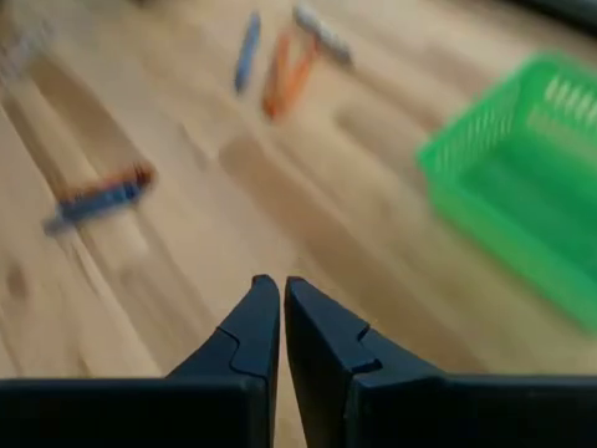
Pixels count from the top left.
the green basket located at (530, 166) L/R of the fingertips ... right
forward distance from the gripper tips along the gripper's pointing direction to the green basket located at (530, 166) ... 181 millimetres
